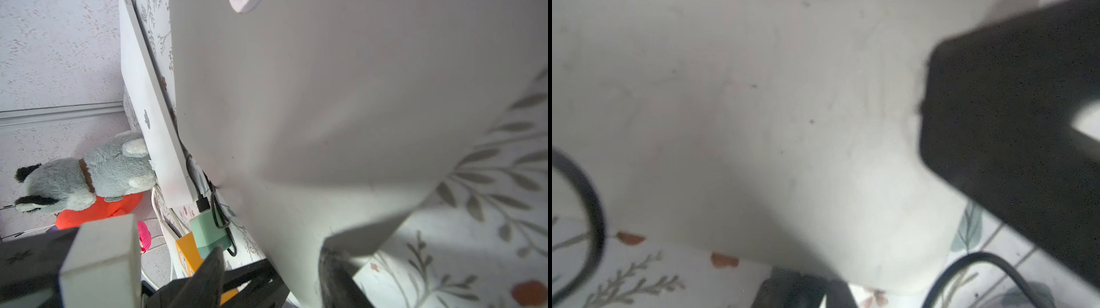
fingertips—the small black charger plug located at (796, 305) distance?
Answer: 0.010 m.
